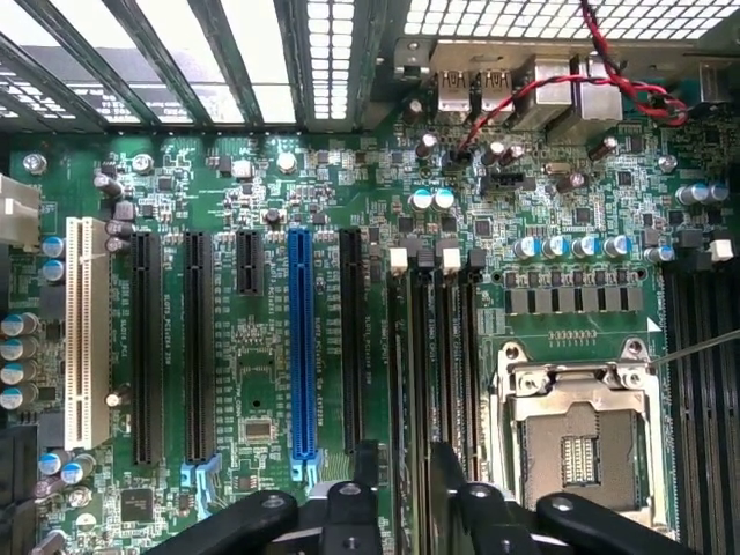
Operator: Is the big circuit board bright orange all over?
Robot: No, it's green.
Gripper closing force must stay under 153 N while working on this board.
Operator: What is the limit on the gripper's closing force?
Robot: Under 153 N
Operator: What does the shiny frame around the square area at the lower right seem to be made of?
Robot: It seems to be made of metal.
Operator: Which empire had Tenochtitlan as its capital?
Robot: Tenochtitlan was the capital of the Aztec Empire.
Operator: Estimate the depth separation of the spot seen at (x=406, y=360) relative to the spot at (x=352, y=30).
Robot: approx. 66 mm
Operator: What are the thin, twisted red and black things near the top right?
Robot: Electrical wires
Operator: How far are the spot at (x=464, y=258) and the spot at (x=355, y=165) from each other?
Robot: approx. 61 mm
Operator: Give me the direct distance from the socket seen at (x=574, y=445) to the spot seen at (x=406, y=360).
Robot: approx. 81 mm
